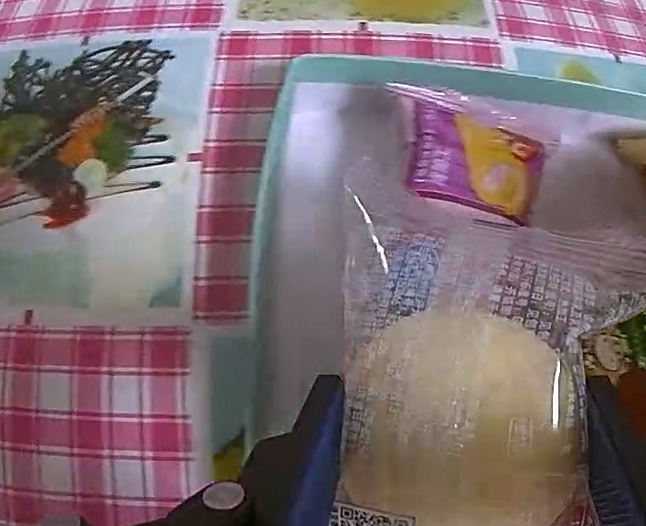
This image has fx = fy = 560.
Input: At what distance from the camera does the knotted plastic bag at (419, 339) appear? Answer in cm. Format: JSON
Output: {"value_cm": null}
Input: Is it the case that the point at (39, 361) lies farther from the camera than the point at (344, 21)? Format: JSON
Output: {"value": false}
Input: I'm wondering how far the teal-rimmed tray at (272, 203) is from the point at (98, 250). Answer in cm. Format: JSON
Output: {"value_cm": 6.8}
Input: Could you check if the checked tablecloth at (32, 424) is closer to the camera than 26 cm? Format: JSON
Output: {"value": true}
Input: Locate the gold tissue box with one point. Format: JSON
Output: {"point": null}
